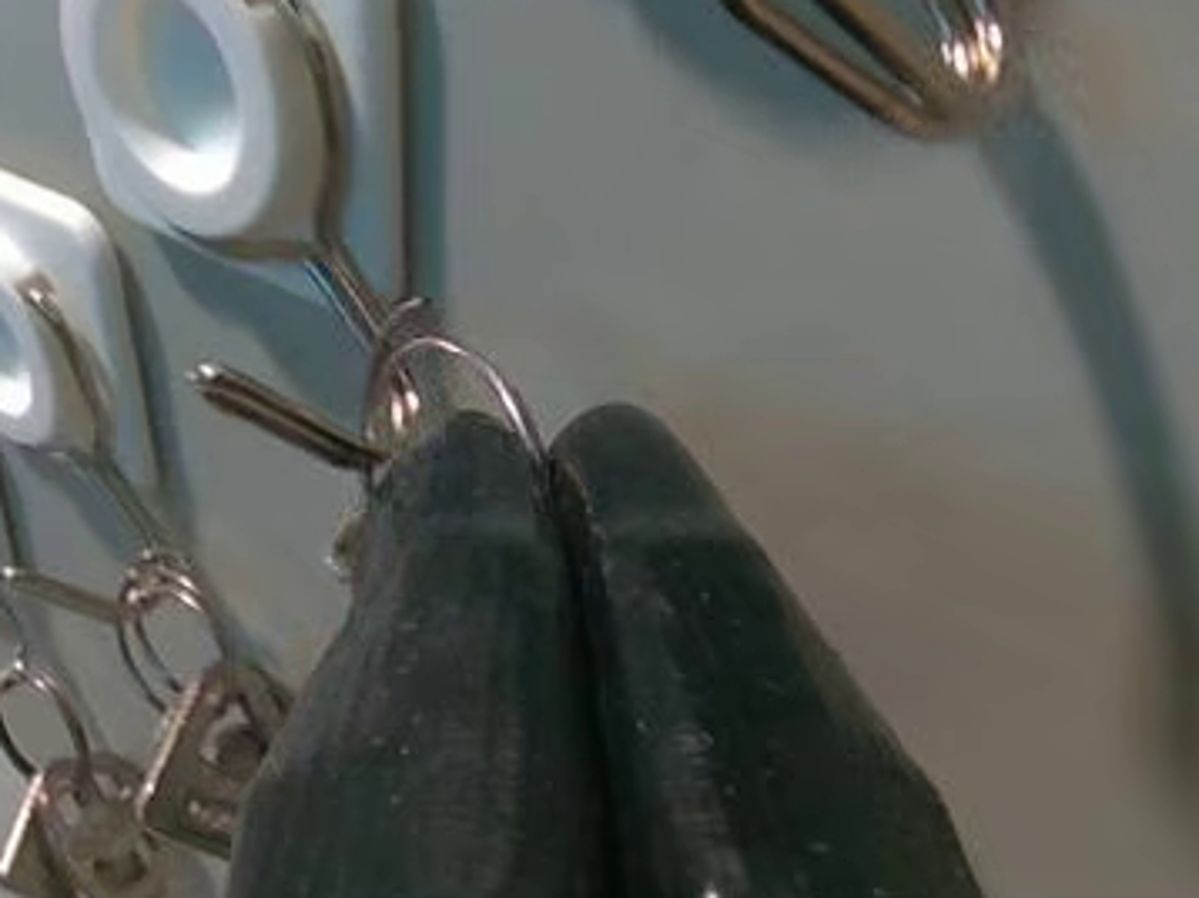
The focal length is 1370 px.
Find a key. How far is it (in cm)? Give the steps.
Pixel: (226, 722)
Edges: (178, 838), (247, 667)
Size in pixels = √((247 - 178)² + (838 - 667)²) = 184 px
Real size ≈ 2.2 cm
Distance from the camera = focal length · real size / size in pixels = 1370 · 2.2 / 184 = 16.4 cm
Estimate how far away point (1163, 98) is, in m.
0.073
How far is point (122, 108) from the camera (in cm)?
12.6
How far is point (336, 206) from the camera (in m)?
0.120
